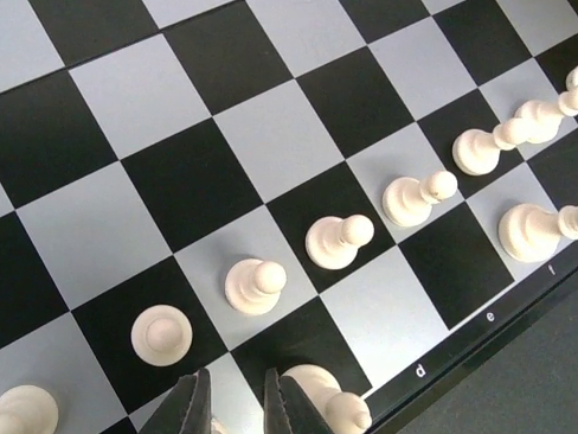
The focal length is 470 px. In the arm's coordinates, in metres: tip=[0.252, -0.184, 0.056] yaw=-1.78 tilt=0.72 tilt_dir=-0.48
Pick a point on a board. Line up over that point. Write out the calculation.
Board: pixel (90, 131)
Where the gripper would land: (212, 388)
Error right in the image ≈ -0.038 m
Error up in the image ≈ 0.071 m
Image right, in the arm's axes = (cos(yaw), sin(yaw)) = (cos(-1.78), sin(-1.78)) = (-0.208, -0.978)
Image up, in the arm's axes = (-sin(yaw), cos(yaw)) = (0.978, -0.208)
Move = error right × image right + error up × image up = -0.038 × (-0.208, -0.978) + 0.071 × (0.978, -0.208) = (0.077, 0.022) m
New position = tip + move = (0.252, -0.184) + (0.077, 0.022) = (0.329, -0.162) m
Length of the move = √(0.077² + 0.022²) = 0.080 m
Lined up to begin with (within 0.02 m)? 0.080 ≥ 0.02, so no
